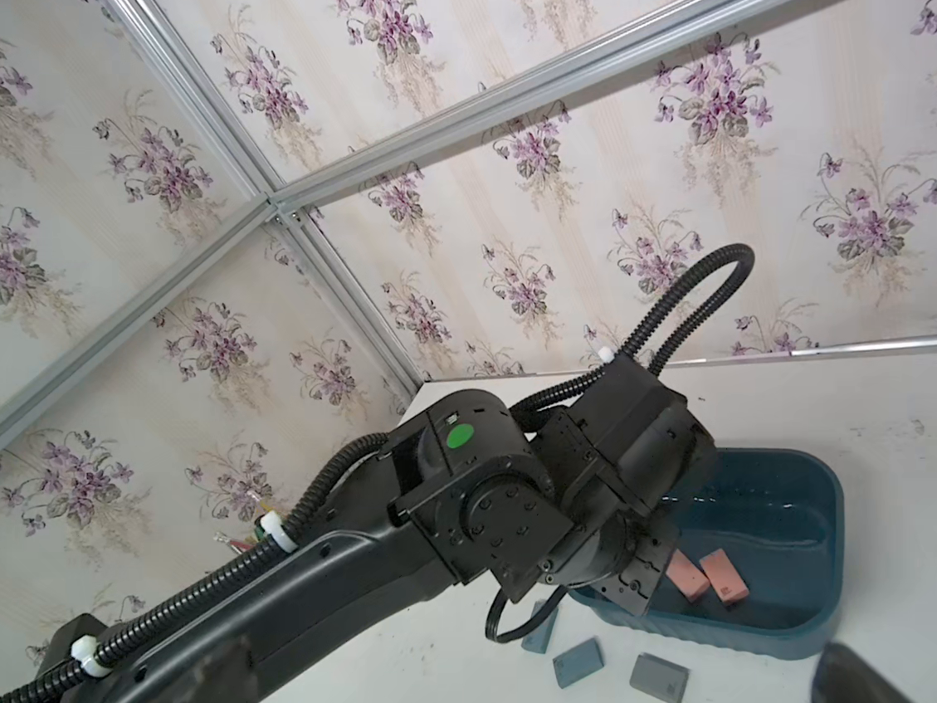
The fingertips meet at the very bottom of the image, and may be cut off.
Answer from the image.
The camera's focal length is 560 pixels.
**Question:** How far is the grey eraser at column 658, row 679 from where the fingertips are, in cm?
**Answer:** About 44.9cm from the grey eraser at column 658, row 679.

